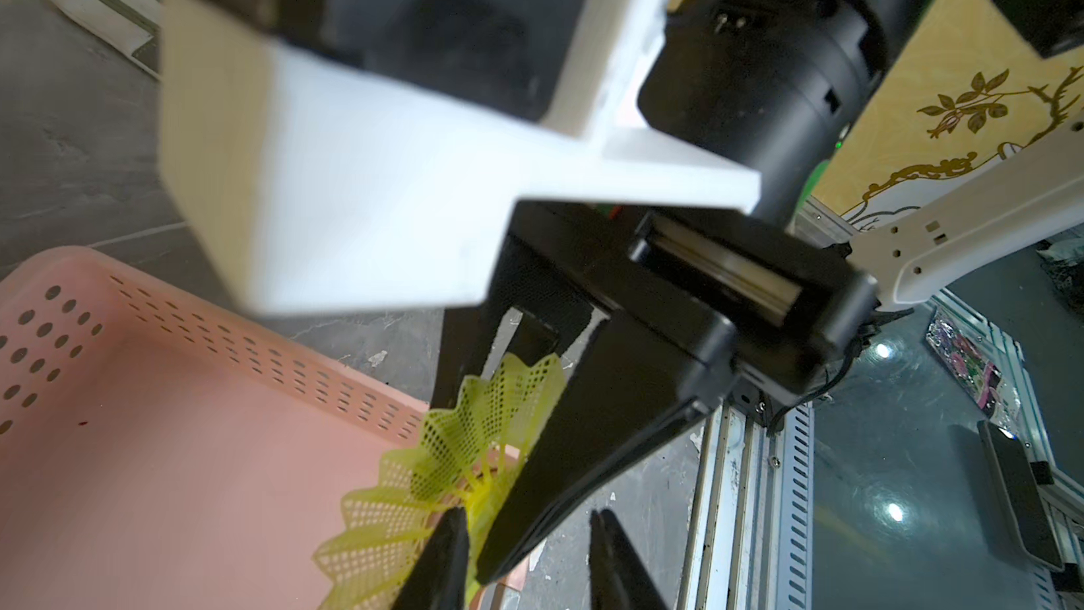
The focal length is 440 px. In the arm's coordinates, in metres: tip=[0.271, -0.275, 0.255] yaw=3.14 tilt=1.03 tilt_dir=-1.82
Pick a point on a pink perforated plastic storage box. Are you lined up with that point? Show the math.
Pink perforated plastic storage box: at (112, 517)
Going straight down, the gripper lands at: (507, 534)
Offset right in the image: about -0.153 m
Offset up in the image: about 0.014 m
Image right, in the arm's axes = (cos(yaw), sin(yaw)) = (cos(3.14), sin(3.14)) = (-1.000, 0.002)
Image up, in the arm's axes = (-sin(yaw), cos(yaw)) = (-0.002, -1.000)
Move = offset right * image right + offset up * image up = -0.153 * (-1.000, 0.002) + 0.014 * (-0.002, -1.000) = (0.153, -0.014) m
New position = tip + move = (0.271, -0.275) + (0.153, -0.014) = (0.424, -0.289) m
Length of the move = sqrt(0.153^2 + (-0.014)^2) = 0.154 m
Lined up (within 0.02 m)? 0.154 >= 0.02, so no
